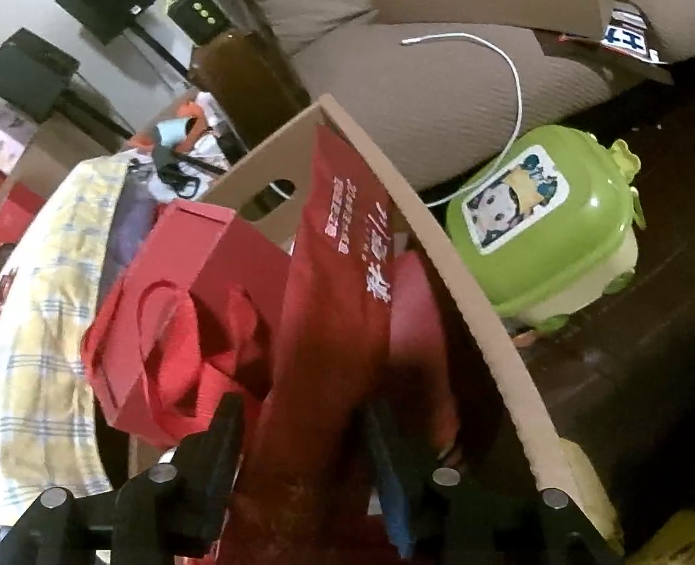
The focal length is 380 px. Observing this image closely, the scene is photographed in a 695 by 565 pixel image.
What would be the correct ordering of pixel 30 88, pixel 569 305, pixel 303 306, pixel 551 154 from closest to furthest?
1. pixel 303 306
2. pixel 551 154
3. pixel 569 305
4. pixel 30 88

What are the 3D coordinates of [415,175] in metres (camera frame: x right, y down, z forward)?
(0.090, -0.139, 0.470)

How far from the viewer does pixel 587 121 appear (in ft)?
1.475

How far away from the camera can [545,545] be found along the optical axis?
0.053 metres

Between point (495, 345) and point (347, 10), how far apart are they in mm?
744

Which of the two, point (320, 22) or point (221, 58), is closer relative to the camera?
point (221, 58)

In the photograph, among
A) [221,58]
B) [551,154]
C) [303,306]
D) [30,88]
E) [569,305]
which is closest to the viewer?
[303,306]

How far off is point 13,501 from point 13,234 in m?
0.794

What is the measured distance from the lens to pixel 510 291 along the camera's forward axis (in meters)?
0.431

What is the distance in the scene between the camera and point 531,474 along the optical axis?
102 millimetres

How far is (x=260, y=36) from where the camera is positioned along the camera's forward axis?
1.227ft

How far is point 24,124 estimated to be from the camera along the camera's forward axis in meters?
0.631

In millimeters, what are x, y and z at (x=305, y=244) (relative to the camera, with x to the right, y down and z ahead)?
(-16, -14, 140)

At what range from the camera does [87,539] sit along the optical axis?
0.051m

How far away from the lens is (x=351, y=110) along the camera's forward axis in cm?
45.6

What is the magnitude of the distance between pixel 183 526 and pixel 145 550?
0.044ft

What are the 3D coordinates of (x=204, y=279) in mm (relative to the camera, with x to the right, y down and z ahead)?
(-64, -2, 162)

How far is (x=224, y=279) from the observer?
0.556ft

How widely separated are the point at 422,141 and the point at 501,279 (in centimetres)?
19.1

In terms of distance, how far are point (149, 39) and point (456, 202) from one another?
88.7 cm

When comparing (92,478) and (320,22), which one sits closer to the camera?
(92,478)

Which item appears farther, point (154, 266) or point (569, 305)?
point (569, 305)

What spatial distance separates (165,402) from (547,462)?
5.80 inches
